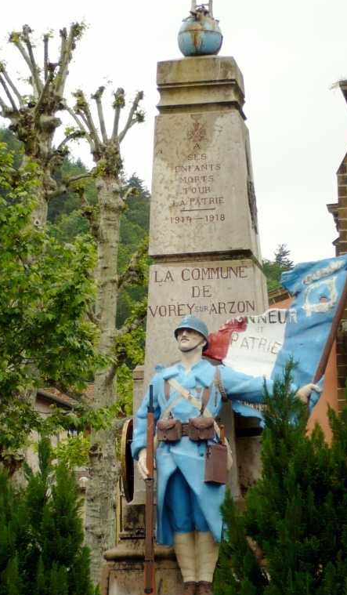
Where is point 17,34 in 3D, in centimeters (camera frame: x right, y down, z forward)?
(-294, -495, 2423)

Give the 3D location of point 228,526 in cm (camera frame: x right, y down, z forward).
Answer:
(29, 120, 666)

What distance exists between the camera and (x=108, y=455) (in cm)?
2499

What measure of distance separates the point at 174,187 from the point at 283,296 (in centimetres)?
1520

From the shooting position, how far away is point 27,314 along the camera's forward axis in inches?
799

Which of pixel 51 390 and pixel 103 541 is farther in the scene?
pixel 51 390

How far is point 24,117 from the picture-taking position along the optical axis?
23280 millimetres

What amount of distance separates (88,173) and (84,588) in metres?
18.8

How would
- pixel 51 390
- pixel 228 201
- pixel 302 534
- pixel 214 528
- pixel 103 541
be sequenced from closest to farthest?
pixel 302 534 → pixel 214 528 → pixel 228 201 → pixel 103 541 → pixel 51 390

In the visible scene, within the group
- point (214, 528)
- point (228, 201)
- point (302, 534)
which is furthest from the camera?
point (228, 201)

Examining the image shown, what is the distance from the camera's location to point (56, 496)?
682 cm

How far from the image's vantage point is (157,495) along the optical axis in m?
8.09

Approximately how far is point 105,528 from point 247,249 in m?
16.8

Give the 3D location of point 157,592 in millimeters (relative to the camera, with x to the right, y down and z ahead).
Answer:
(-109, 1952, 8428)

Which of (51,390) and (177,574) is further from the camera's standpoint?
(51,390)

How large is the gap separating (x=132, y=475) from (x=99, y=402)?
52.9 ft

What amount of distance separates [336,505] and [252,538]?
1.67 feet

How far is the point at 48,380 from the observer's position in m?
21.9

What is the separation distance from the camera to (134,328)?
2636 centimetres

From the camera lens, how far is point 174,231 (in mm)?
9352

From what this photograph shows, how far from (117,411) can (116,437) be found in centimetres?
268

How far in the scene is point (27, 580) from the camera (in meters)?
6.67
